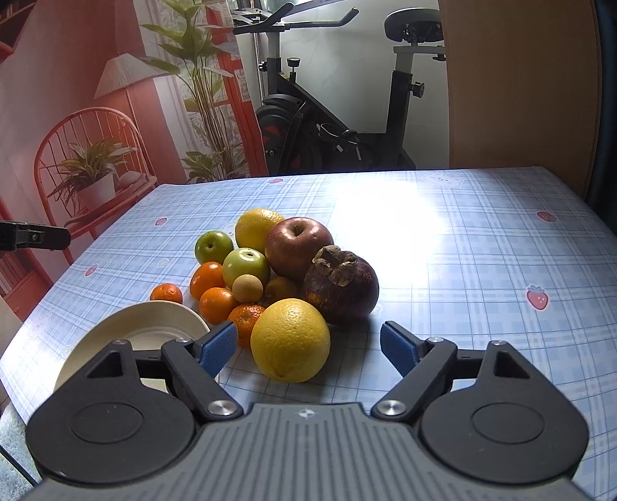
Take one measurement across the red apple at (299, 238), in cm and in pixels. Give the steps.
True size ≈ 6.0 cm
Opposite edges: (273, 270), (315, 220)
Size in the image = √((315 - 273)² + (270 - 220)²) = 65 px
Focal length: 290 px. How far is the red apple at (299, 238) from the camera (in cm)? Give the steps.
Distance from the camera = focal length · true size / size in the image = 290 · 6.0 / 65 = 26.8 cm
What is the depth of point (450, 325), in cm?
20.5
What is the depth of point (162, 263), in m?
0.367
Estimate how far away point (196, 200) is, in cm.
51.9
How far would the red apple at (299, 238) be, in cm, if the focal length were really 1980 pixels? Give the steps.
Distance from the camera = focal length · true size / size in the image = 1980 · 6.0 / 65 = 182.8 cm
